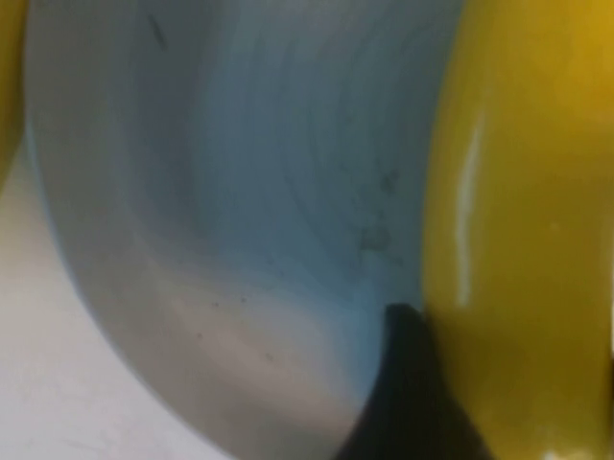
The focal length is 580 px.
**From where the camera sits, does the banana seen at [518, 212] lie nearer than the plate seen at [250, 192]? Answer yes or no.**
yes

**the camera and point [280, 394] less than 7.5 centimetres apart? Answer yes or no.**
no

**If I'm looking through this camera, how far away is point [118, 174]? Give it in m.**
Maybe 0.154 metres.

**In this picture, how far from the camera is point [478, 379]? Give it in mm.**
I'd say 122 millimetres.

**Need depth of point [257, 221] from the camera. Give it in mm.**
156 millimetres or so.

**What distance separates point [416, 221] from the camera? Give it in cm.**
Depth: 15.6 centimetres.

